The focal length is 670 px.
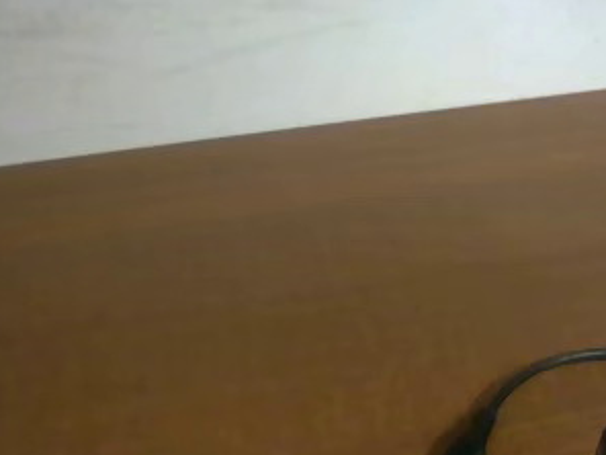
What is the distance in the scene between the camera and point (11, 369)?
369 millimetres

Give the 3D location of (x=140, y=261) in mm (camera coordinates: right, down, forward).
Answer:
(-112, 23, 456)

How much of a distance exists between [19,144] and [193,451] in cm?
39.4

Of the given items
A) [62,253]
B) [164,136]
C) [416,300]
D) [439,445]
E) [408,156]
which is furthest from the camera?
[164,136]

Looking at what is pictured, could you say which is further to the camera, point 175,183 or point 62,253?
point 175,183

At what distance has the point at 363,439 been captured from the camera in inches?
12.30

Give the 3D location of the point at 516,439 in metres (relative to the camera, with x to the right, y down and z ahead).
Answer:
(0.098, 0.097, 0.307)

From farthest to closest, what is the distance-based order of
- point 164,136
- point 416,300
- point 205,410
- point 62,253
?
1. point 164,136
2. point 62,253
3. point 416,300
4. point 205,410

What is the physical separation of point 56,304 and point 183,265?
0.084 metres

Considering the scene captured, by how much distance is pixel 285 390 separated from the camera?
34.3cm

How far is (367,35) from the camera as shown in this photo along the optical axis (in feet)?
1.966

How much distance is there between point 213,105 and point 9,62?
179 mm

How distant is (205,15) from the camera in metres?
0.567

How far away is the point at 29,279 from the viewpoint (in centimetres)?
44.4

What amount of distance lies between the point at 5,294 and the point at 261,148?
0.845ft

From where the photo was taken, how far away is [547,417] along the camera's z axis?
1.043 feet

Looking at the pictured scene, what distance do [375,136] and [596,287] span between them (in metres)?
0.262

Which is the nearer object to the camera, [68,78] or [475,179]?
[475,179]

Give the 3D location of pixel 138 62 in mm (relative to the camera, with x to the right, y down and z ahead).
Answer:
(-145, -145, 577)

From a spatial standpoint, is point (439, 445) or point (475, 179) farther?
point (475, 179)

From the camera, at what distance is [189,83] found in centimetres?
59.3

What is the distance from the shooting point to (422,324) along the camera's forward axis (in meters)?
0.381

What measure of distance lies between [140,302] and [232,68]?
263 millimetres
